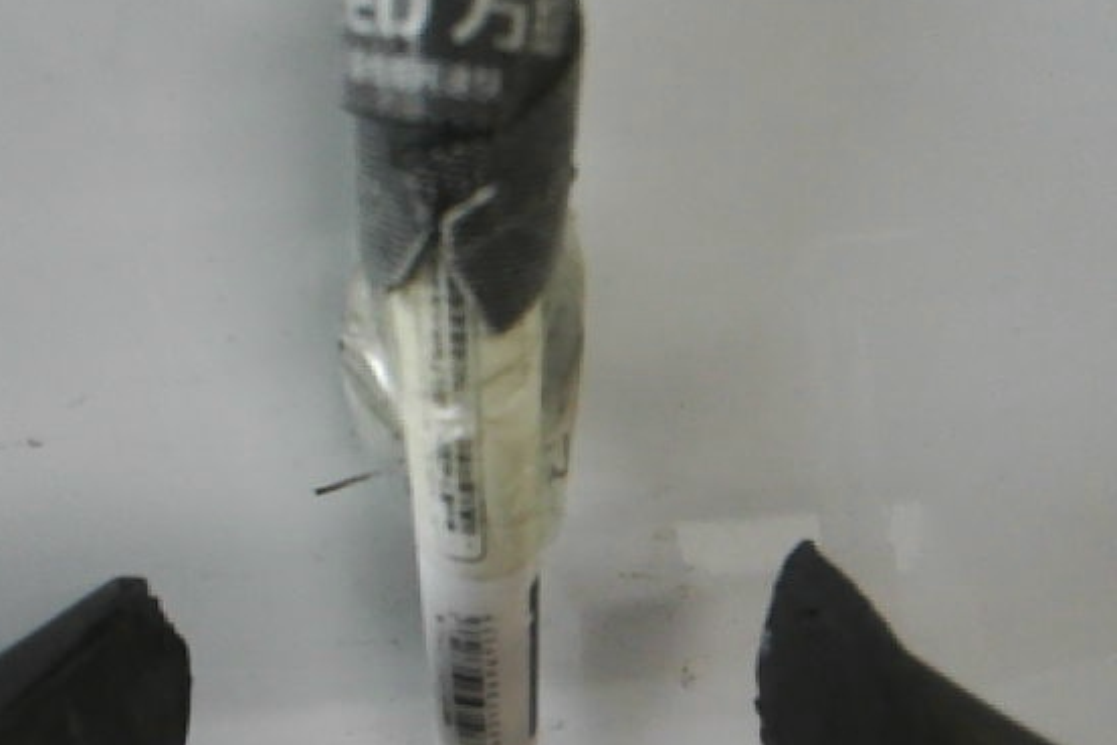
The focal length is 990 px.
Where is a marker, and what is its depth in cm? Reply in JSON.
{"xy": [463, 322], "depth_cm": 9.9}
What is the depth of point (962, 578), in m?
0.16
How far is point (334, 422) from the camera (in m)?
0.13
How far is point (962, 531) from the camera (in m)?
0.15
